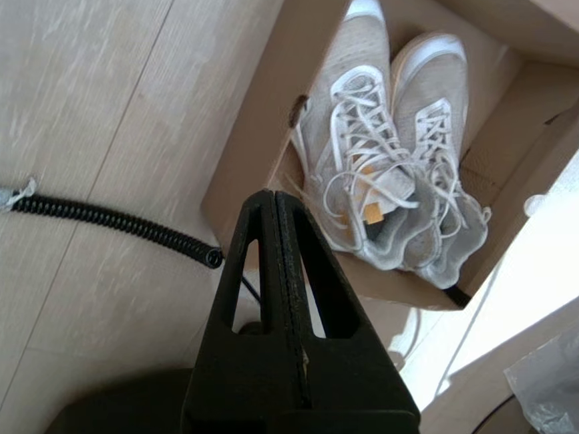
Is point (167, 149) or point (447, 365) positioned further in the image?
point (447, 365)

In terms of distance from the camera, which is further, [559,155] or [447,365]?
[447,365]

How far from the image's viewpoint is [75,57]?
37.6 cm

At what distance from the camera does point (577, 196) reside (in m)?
0.76

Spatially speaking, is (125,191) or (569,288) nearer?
(125,191)

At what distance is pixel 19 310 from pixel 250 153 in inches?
12.03

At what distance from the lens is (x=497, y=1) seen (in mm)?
419

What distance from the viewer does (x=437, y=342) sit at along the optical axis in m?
0.77

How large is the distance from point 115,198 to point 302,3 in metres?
0.27

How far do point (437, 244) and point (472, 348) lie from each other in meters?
0.46

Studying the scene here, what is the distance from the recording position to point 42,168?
396mm

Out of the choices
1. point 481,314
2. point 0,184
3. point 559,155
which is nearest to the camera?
point 0,184

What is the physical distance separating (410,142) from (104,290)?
0.38m

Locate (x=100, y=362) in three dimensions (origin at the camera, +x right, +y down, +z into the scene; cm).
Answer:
(-23.7, 18.2, 51.2)

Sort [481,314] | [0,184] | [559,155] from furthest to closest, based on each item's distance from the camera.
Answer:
[481,314]
[559,155]
[0,184]

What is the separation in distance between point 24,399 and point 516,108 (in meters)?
0.70

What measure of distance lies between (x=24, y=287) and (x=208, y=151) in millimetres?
247

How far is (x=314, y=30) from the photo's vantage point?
372 mm

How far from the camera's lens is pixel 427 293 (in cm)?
55.8

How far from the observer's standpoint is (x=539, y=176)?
524 millimetres

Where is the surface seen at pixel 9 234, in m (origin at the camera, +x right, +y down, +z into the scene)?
(-0.283, 0.017, 0.403)

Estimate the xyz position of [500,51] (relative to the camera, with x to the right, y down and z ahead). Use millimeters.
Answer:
(249, -199, 553)

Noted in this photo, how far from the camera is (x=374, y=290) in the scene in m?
0.50
